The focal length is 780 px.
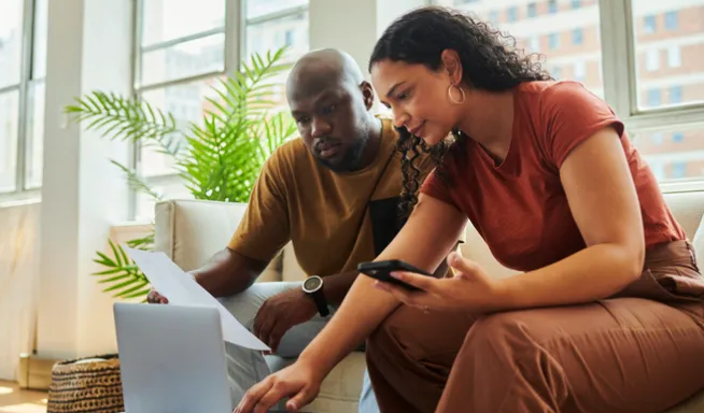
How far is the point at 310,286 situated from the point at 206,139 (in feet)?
4.07

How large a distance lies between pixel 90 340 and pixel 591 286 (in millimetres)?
3506

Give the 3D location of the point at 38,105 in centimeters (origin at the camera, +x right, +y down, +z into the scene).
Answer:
(-199, -64, 495)

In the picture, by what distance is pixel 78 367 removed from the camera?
98.3 inches

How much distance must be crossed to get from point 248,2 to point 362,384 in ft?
8.93

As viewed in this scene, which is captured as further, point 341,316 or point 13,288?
point 13,288

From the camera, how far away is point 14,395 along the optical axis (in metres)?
3.84

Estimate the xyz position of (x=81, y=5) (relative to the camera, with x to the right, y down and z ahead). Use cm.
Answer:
(-145, -107, 418)

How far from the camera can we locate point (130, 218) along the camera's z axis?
4.33 m

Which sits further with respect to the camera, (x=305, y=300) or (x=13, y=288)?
(x=13, y=288)

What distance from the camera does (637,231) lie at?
1.07m

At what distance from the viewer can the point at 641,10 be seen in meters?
2.63

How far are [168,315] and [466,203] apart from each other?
0.59 metres

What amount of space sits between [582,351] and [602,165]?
0.27 meters

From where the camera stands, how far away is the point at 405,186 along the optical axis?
1.64 meters

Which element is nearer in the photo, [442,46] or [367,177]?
[442,46]

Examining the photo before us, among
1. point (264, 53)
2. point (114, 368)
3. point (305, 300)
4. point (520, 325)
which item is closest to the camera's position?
point (520, 325)

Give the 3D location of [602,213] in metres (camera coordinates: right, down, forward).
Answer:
(0.34, 0.01, 1.06)

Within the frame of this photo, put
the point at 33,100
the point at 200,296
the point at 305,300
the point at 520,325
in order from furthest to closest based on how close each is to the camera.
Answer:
the point at 33,100
the point at 305,300
the point at 200,296
the point at 520,325

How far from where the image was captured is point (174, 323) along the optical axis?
94 cm

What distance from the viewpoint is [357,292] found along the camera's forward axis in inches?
52.1

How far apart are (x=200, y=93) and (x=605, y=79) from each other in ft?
7.28

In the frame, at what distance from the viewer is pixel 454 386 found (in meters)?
0.95
